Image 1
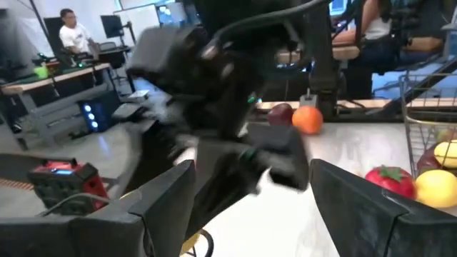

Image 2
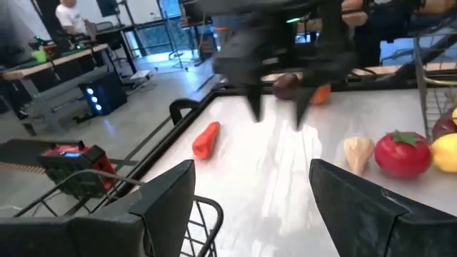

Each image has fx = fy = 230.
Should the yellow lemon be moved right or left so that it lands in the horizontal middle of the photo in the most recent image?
left
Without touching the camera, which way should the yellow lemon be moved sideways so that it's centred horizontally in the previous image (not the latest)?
left
